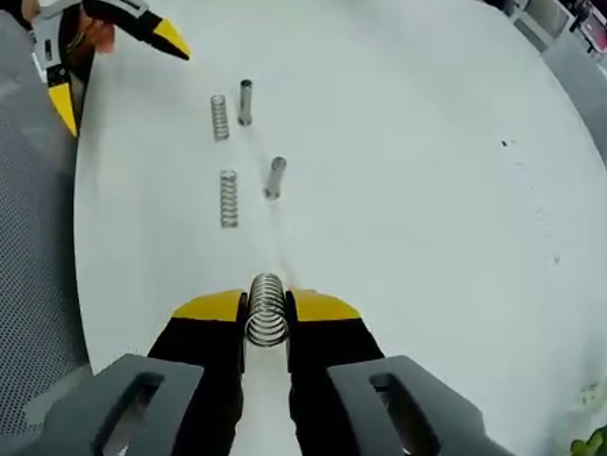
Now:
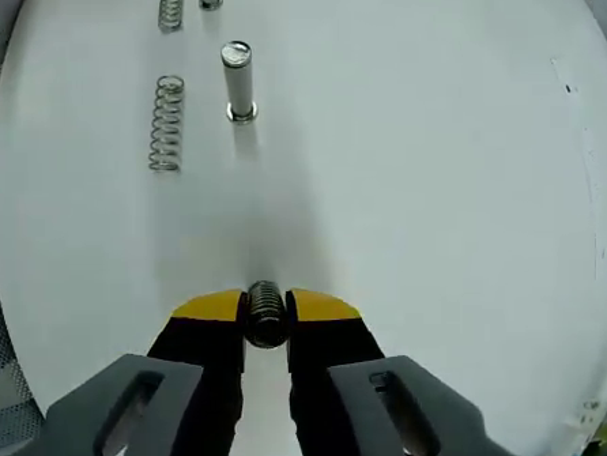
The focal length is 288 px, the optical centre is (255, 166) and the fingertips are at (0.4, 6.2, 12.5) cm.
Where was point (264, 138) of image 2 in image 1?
[286, 207]
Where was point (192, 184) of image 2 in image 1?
[243, 242]
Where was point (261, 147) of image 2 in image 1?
[287, 216]
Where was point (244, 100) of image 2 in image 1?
[276, 184]
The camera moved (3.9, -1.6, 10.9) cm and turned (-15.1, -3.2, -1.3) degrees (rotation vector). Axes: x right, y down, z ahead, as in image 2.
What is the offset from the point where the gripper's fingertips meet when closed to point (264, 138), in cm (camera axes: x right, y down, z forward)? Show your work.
Match in image 1: (286, 207)
Lens distortion: small
With the camera's turn undone = (286, 207) rotated by (15.1, 3.2, 1.3) degrees = (302, 132)
Disparity in x = 302 − 264 = 38 px
Pixels from centre = 302 − 255 = 47 px
Depth = (focal length × move right − pixels from centre × move ahead) ÷ disparity = (288 × 3.9 − 47 × 10.9) ÷ 38 = (1123.2 − 512.3) ÷ 38 = 610.9 ÷ 38 = 16.1 cm
Right of the camera = (x − centre x) × depth ÷ focal length = (264 − 255) × 16.1 ÷ 288 = 0.5 cm
Down from the camera = (y − centre y) × depth ÷ focal length = (138 − 166) × 16.1 ÷ 288 = -1.6 cm
Offset = (right, down, depth) − fingertips = (0.5, -1.6, 16.1) − (0.4, 6.2, 12.5) = (0.1, -7.8, 3.6) cm
Between the fingers? no
